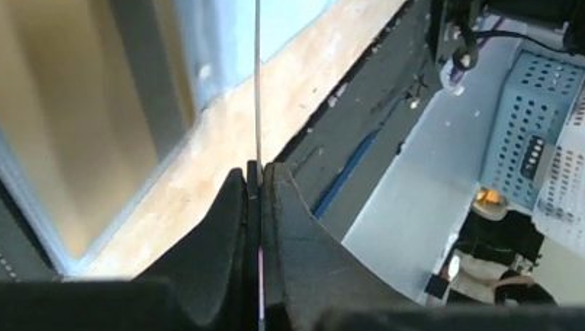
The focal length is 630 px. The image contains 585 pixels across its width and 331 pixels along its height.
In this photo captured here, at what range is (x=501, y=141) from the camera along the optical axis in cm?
84.9

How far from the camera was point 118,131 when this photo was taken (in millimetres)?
153

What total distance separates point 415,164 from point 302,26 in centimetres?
31.0

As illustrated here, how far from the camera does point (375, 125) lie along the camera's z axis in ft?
1.210

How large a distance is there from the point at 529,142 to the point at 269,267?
0.797 metres

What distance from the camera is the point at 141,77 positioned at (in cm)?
15.3

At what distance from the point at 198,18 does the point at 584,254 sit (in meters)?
0.845

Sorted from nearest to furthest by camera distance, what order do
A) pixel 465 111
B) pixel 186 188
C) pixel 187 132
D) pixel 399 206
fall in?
1. pixel 187 132
2. pixel 186 188
3. pixel 399 206
4. pixel 465 111

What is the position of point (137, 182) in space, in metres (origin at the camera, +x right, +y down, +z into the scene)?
(-0.042, 0.004, 0.169)

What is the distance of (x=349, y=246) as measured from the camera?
41.2cm

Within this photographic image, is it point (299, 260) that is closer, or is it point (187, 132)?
point (299, 260)

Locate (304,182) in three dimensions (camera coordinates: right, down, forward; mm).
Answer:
(5, 7, 306)

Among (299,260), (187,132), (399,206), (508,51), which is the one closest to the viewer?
(299,260)

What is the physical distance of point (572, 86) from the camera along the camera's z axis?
30.56 inches

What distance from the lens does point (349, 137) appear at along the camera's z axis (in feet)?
1.116

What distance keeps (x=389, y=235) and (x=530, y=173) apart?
0.409 metres

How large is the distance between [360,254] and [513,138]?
1.511 feet

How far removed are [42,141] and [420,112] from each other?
13.36 inches

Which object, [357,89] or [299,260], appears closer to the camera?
[299,260]

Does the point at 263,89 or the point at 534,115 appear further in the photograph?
the point at 534,115

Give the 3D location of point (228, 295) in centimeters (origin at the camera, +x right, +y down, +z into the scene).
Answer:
(-0.8, 1.5, 7.6)

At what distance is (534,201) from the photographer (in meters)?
0.882

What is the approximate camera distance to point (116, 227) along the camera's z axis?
170 millimetres
